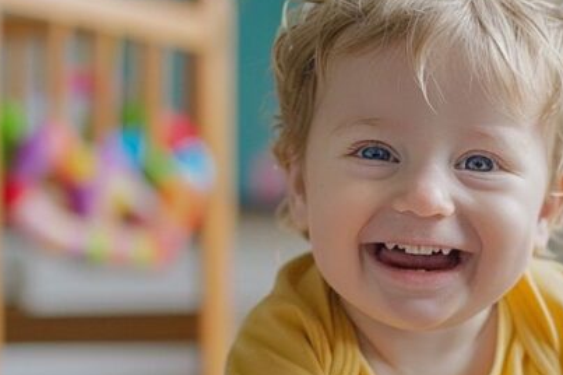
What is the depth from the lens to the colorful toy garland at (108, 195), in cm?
221.3
